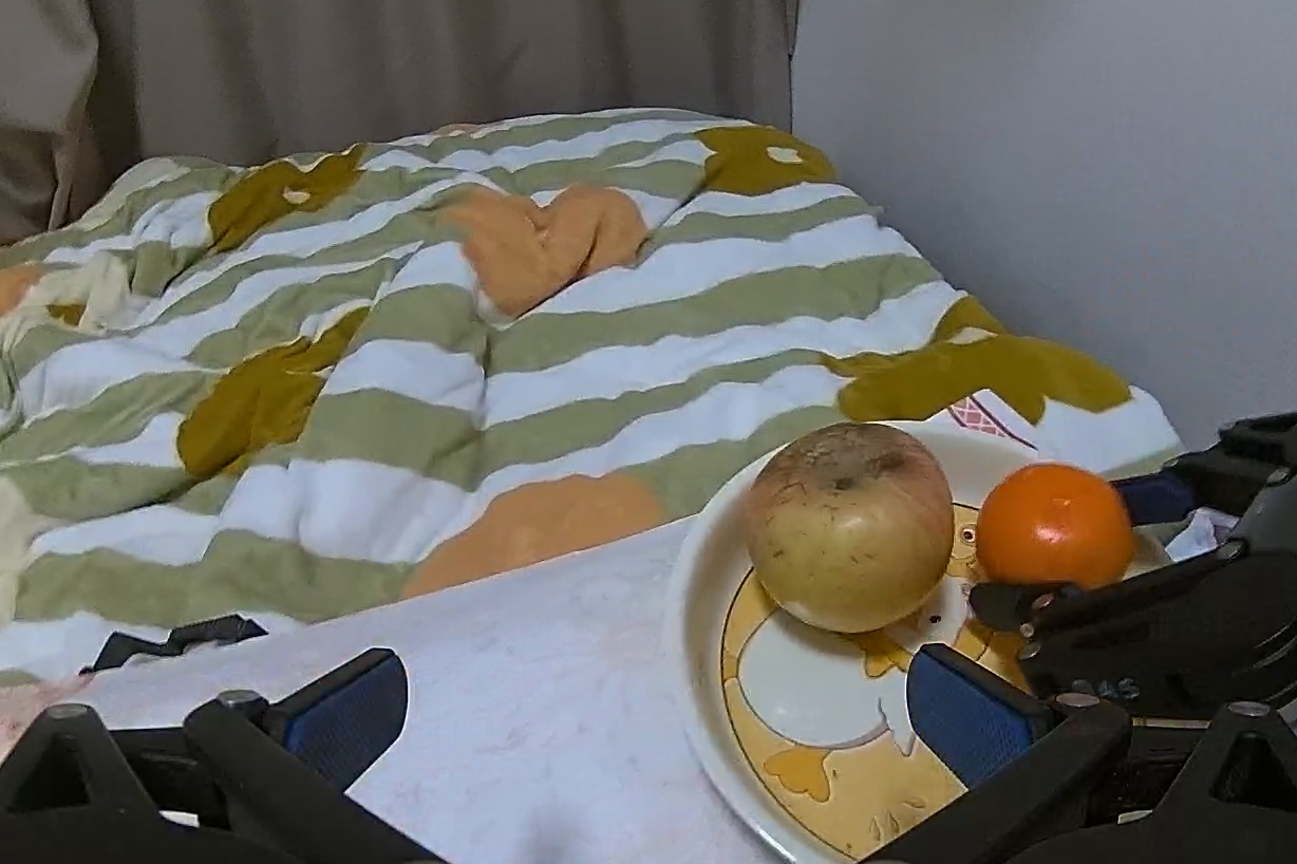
### Cutting the photo along a vertical line between the orange at pixel (1055, 528) and the apple, which half, left or right, would the apple end up in?
left

### Seen from the camera, which direction should I sweep my arm to get from the apple over to the orange at pixel (1055, 528): right or left?
right

